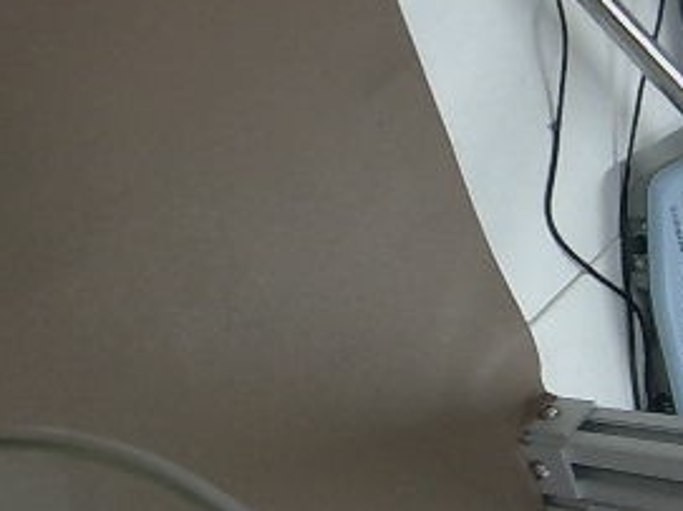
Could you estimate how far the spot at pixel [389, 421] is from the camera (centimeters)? Approximately 45.5 cm.
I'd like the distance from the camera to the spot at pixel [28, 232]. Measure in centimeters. 35.2 cm, roughly.
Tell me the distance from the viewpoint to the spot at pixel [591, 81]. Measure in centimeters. Looks like 72.7 cm.
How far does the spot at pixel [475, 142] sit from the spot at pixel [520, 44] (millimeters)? The distance is about 72 mm.
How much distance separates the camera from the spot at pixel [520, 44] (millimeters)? It's 682 mm away.
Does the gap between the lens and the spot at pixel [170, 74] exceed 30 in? No.
